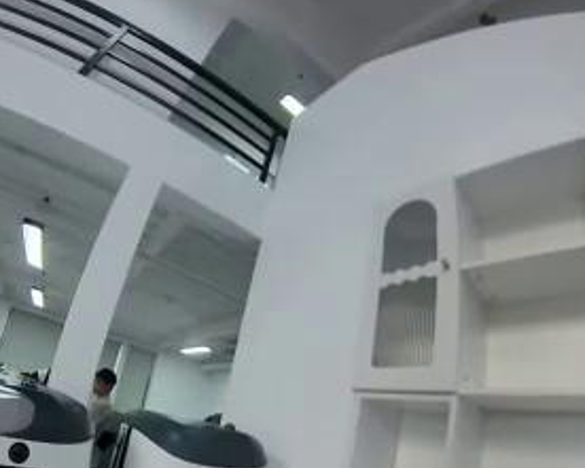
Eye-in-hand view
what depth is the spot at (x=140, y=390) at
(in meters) 5.861 meters
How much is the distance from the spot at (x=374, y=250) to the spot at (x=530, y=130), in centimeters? 79.4 centimeters
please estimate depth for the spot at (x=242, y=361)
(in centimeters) 172.8 centimeters
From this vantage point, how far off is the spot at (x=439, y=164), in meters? 1.372 meters
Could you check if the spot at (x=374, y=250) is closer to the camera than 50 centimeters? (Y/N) N
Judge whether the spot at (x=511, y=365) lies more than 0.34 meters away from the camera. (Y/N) Y
